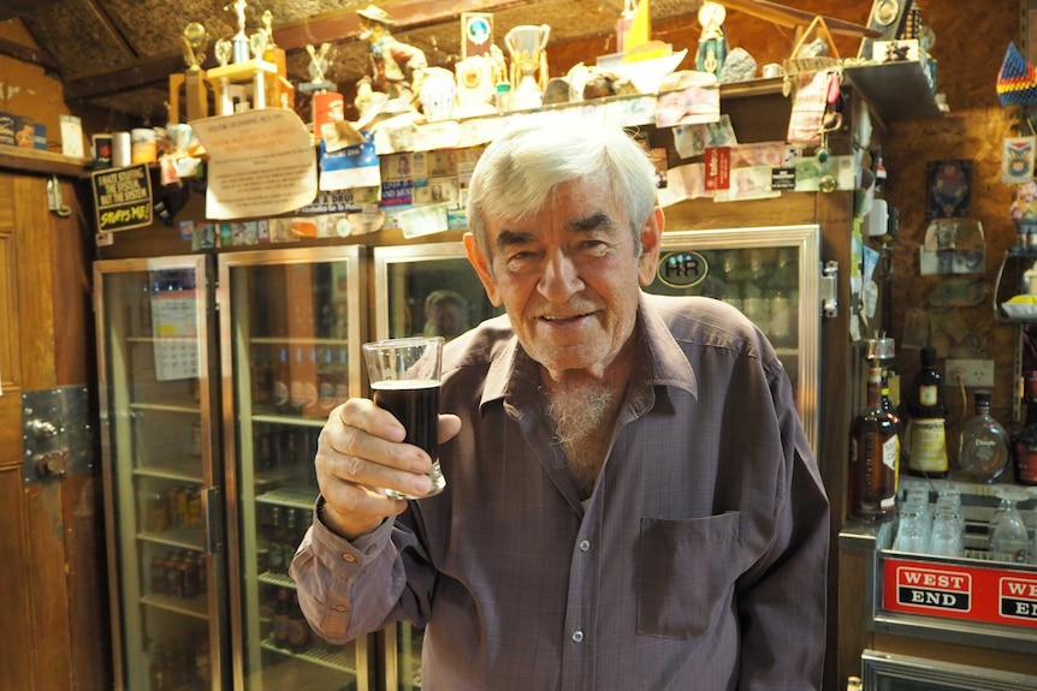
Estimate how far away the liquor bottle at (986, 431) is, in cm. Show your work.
Opposite edges: (983, 390), (983, 482)
True size ≈ 30.0 cm
Size in the image = 482 − 390 = 92 px
Focal length ≈ 750 px
Depth = focal length × true size / size in the image = 750 × 30.0 / 92 = 244.6 cm
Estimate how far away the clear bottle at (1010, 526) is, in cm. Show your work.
Opposite edges: (1010, 490), (1010, 562)
True size ≈ 20.1 cm
Size in the image = 562 − 490 = 72 px
Depth = focal length × true size / size in the image = 750 × 20.1 / 72 = 209.4 cm
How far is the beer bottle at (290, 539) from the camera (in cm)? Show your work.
Opposite edges: (291, 507), (286, 571)
True size ≈ 28.0 cm
Size in the image = √((291 − 286)² + (571 − 507)²) = 64 px
Depth = focal length × true size / size in the image = 750 × 28.0 / 64 = 328.1 cm
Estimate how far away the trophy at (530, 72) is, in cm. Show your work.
Opposite edges: (526, 25), (529, 109)
True size ≈ 28.1 cm
Size in the image = √((529 − 526)² + (109 − 25)²) = 84 px
Depth = focal length × true size / size in the image = 750 × 28.1 / 84 = 250.9 cm
